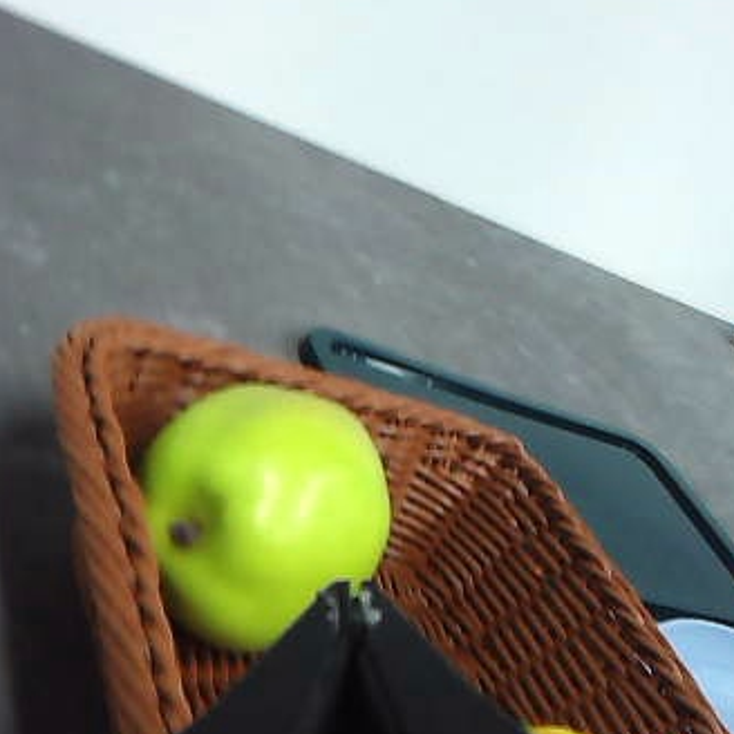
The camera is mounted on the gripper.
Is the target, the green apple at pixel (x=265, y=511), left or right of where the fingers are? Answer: left
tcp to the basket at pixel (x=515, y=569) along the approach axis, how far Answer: approximately 20.7 centimetres
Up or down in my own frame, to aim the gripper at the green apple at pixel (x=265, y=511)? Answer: down
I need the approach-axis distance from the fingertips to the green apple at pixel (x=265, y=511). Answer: approximately 11.3 centimetres
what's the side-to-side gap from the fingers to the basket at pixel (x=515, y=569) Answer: right 5.9 centimetres
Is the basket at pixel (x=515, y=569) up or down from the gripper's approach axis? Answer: down
